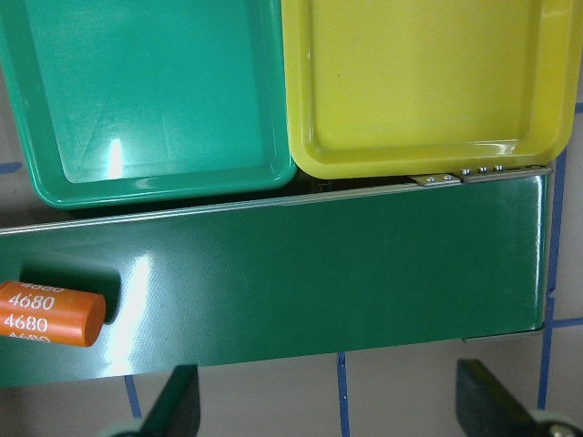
Q: Estimate how far the orange cylinder near <41, 313> sits to the left or right of the gripper tips. In meters, please. Leave out the unit. Count left as positive.
A: 0.222
Q: Project the fingertip-to-orange cylinder near <41, 313> vector onto the approach axis: how long is it in meters? Leave out the unit.
A: 0.187
